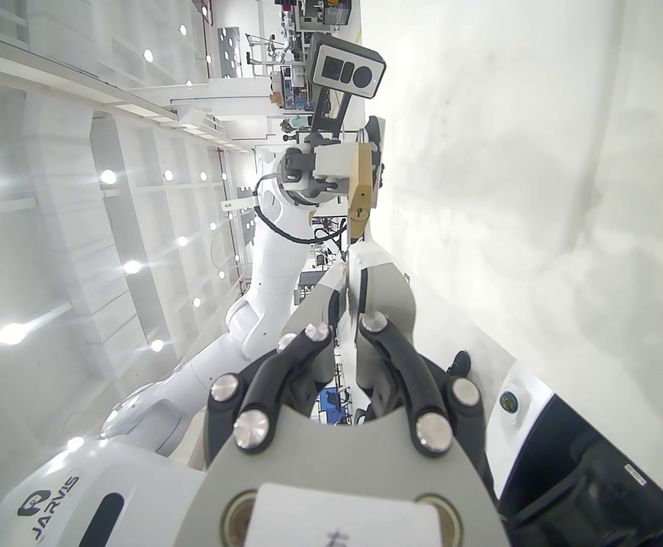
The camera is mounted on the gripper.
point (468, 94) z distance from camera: 22.1 cm
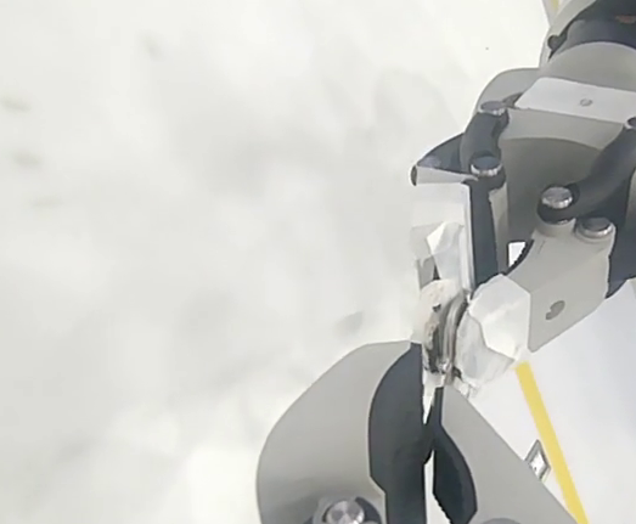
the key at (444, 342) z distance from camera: 13.0 cm
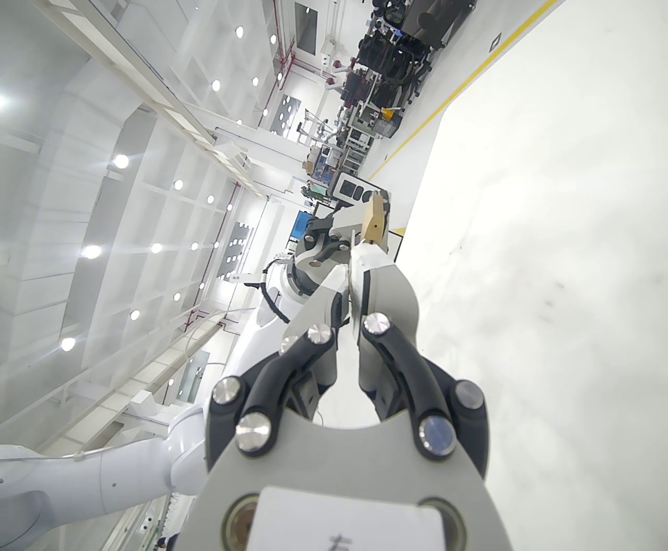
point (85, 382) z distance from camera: 346.0 cm
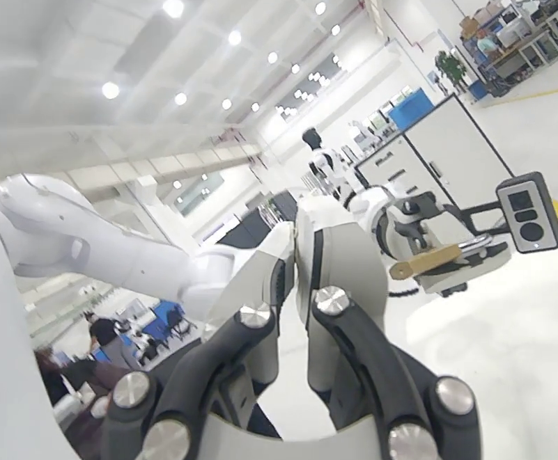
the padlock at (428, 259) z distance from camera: 20.9 cm
